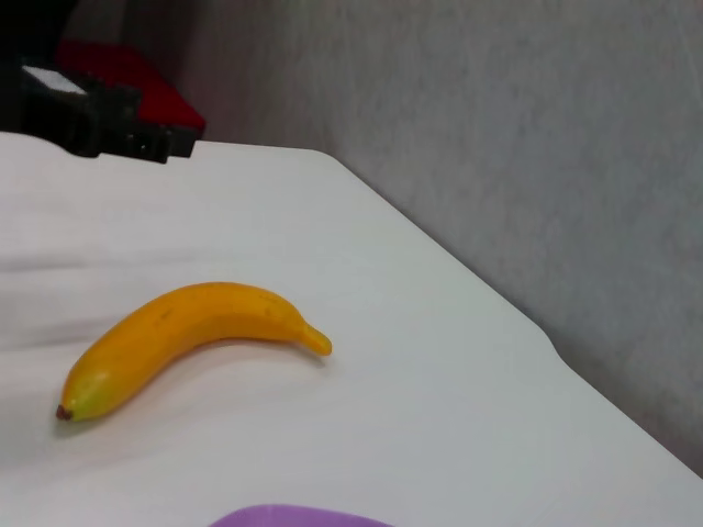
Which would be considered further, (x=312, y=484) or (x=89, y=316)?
(x=89, y=316)

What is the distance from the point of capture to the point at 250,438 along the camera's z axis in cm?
40.1

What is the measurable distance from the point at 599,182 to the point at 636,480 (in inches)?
10.30

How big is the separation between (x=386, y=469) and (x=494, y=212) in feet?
1.192

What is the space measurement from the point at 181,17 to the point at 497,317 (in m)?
0.936

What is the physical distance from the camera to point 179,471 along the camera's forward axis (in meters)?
0.363

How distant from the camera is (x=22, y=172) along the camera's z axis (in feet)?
1.891

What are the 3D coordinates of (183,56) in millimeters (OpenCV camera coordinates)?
(-331, -396, 1270)

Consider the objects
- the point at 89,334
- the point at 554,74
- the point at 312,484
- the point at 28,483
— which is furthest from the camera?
the point at 554,74

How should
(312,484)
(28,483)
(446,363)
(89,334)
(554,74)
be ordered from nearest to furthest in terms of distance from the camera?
(28,483) → (312,484) → (89,334) → (446,363) → (554,74)

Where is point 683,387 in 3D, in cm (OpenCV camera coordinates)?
(27.3, 10.3, 56.4)

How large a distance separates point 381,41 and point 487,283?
0.334 m

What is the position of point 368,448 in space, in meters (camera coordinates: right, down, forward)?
(0.006, 0.118, 0.428)

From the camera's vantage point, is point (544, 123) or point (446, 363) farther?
point (544, 123)

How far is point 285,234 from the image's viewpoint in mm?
649

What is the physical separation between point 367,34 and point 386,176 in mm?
182

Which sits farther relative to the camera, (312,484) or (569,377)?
(569,377)

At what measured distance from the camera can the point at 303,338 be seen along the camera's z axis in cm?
47.7

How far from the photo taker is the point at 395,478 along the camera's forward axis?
1.359 feet

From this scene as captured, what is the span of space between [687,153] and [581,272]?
140 mm

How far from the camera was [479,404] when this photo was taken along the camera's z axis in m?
0.512

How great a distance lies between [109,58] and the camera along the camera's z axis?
4.591 feet

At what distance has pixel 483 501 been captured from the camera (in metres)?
0.423
